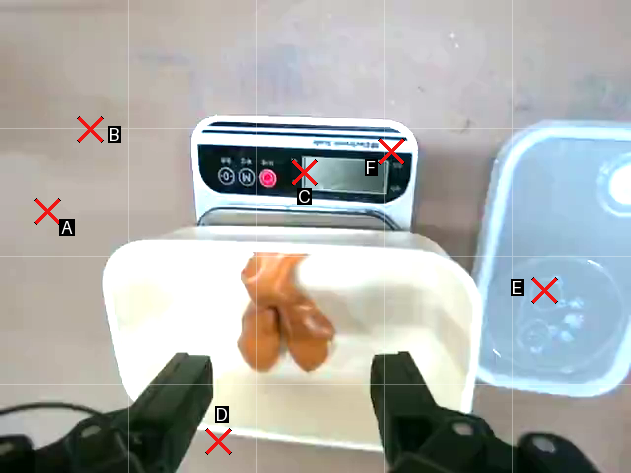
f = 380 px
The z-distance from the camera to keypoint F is 0.23m.
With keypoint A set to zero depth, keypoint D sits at 0.05m.
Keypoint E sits 0.26m from the camera.
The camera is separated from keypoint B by 0.28m.
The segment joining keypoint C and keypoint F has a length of 0.06m.
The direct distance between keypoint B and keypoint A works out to 0.08m.
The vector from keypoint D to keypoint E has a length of 0.31m.
